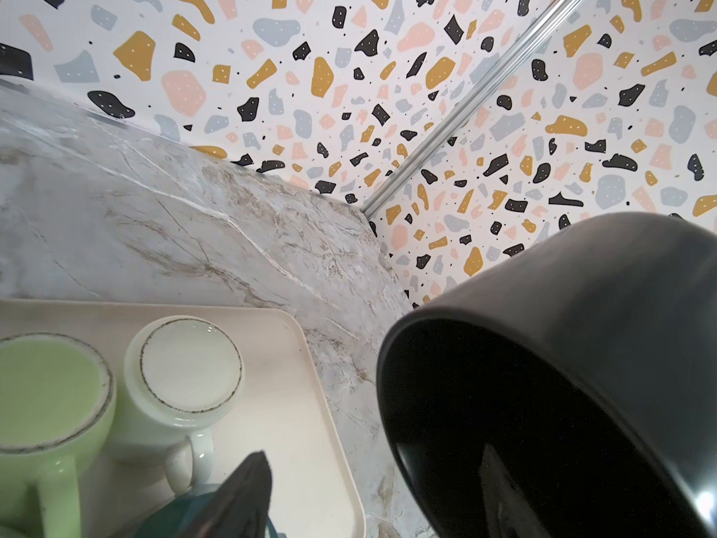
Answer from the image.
which one is more distant the spot at pixel 374,26 or the spot at pixel 11,490
Reply in plain English.
The spot at pixel 374,26 is the farther one.
Is the spot at pixel 524,521 in excess of 40 mm from the lens?
yes
The spot at pixel 52,48 is it farther from camera than the spot at pixel 602,116?
no
Which is closer to the camera if you compare the spot at pixel 203,418 and the spot at pixel 65,104? Reply in plain English.
The spot at pixel 203,418 is the nearer one.
